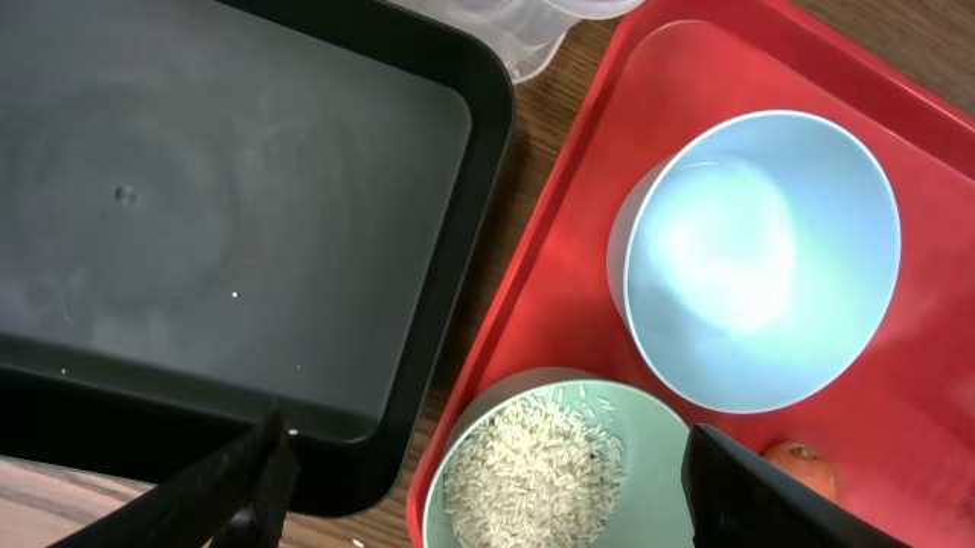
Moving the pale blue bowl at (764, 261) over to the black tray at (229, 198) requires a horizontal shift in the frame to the left.
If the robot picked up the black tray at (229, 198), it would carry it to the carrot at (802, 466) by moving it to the right in the frame.
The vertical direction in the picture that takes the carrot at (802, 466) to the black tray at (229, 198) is up.
